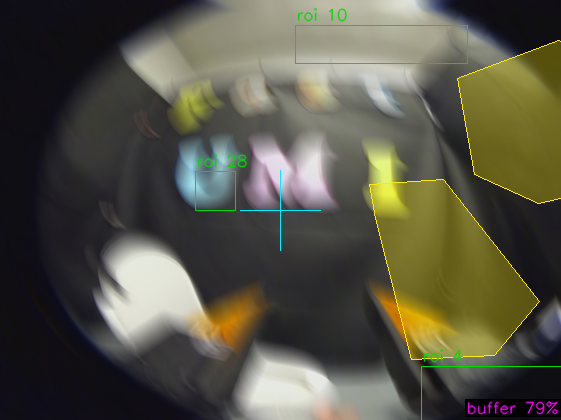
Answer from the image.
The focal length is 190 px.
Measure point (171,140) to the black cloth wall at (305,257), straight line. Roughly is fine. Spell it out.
One hundred fourteen centimetres.

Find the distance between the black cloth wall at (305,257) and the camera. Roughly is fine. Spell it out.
Seventy-two centimetres.

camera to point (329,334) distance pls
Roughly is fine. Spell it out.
Sixty-two centimetres.

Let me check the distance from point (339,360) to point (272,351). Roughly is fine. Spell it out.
Thirty centimetres.

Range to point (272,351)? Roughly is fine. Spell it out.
Sixty-three centimetres.

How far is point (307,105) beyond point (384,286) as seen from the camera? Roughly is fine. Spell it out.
Twenty-eight centimetres.

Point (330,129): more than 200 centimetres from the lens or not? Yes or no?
No.

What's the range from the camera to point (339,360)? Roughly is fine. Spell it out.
Fifty-seven centimetres.

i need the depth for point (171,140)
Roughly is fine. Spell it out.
One hundred four centimetres.

